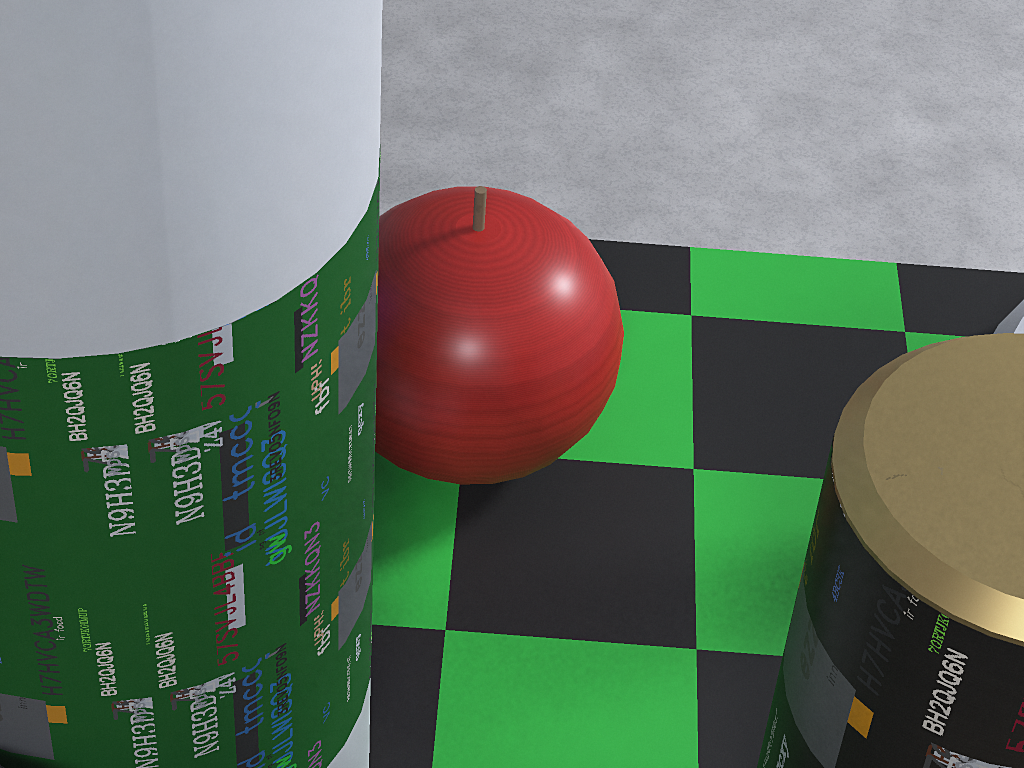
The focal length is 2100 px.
distance between the surface at [30, 373] and the surface at [156, 71] (meters):
0.05
depth at the surface at [30, 373] (meters):
0.27
straight-line distance the surface at [36, 27] to the surface at [268, 466] (meters):
0.09
range to the surface at [36, 27] (meters):
0.24
closest to lens, the surface at [978, 423] or the surface at [156, 71]:
surface at [156, 71]
